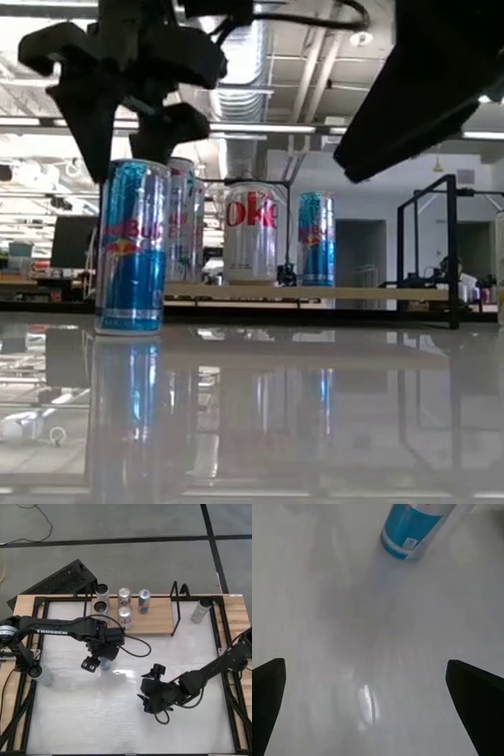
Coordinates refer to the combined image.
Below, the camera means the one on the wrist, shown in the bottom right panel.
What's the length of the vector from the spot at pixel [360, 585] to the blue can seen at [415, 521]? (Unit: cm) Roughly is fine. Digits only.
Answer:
8
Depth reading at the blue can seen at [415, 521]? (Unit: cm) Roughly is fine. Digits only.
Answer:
23
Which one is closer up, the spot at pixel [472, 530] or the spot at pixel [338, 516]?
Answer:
spot at pixel [338, 516]
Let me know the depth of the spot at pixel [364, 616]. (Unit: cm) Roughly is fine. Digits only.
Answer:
24
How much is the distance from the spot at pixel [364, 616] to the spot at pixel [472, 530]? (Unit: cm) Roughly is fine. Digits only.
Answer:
20
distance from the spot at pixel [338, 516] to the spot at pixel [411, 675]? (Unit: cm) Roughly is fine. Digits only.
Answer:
20
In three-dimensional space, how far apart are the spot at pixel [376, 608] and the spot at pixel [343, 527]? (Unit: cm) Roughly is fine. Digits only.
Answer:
11
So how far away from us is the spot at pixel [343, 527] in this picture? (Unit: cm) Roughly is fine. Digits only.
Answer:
28
